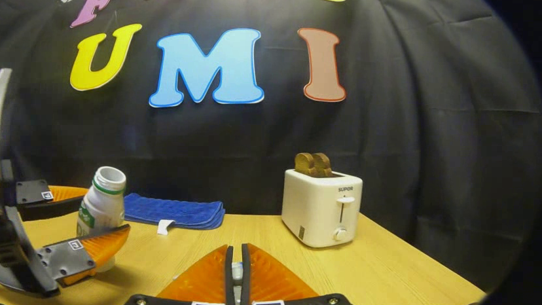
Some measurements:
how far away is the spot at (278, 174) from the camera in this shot It's 62.6 cm away.
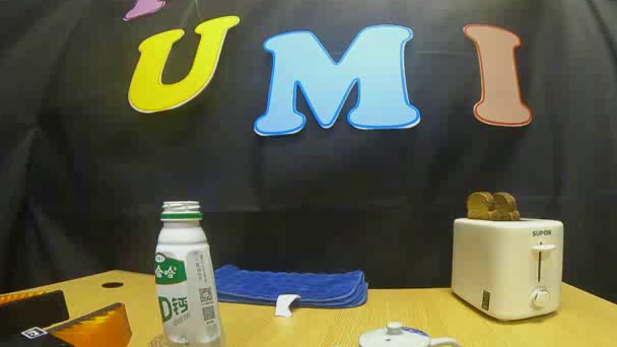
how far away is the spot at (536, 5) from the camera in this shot It's 64.8 cm away.
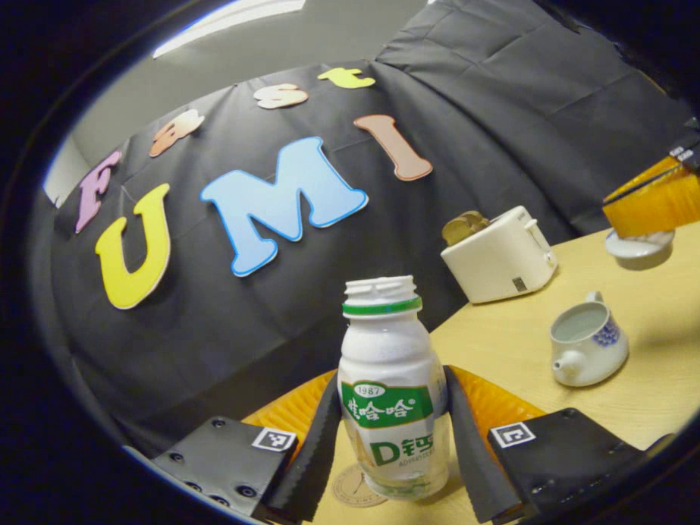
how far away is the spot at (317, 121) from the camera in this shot It's 64.1 cm away.
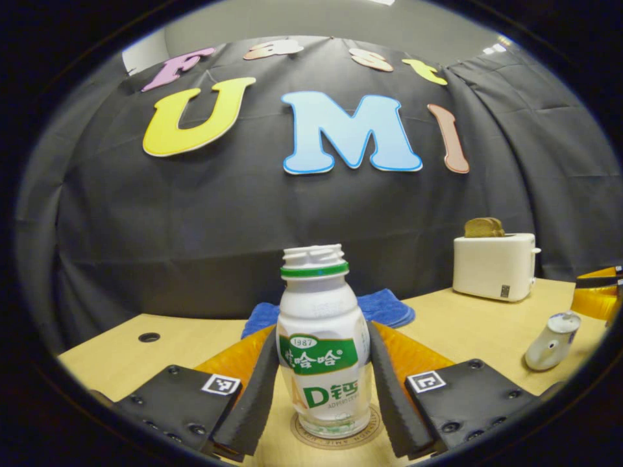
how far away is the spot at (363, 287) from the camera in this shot It's 47.4 cm away.
